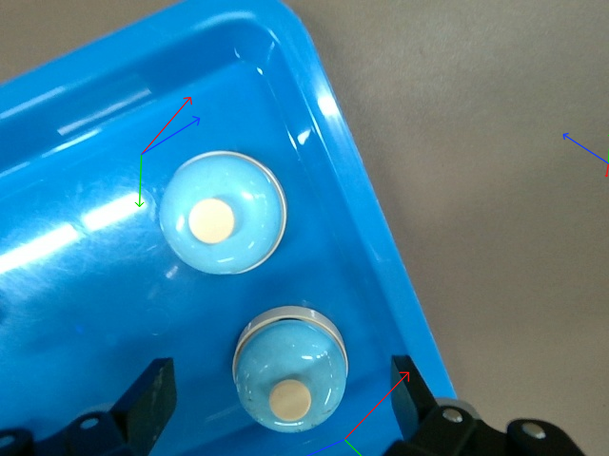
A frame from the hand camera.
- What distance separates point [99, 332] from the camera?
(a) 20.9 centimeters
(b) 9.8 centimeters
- (a) 20.9 centimeters
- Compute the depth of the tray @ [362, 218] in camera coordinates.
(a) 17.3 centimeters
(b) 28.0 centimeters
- (a) 17.3 centimeters
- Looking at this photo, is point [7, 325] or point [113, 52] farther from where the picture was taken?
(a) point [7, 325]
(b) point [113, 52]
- (a) point [7, 325]
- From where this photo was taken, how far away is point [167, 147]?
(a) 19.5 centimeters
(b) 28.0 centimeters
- (a) 19.5 centimeters
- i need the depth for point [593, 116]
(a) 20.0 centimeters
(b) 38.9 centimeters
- (a) 20.0 centimeters
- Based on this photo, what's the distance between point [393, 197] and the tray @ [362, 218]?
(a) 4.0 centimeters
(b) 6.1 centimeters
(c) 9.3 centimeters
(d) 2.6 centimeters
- (a) 4.0 centimeters
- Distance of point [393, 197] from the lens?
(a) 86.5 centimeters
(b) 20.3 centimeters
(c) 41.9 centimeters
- (b) 20.3 centimeters
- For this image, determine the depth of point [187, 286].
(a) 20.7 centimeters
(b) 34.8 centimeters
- (a) 20.7 centimeters
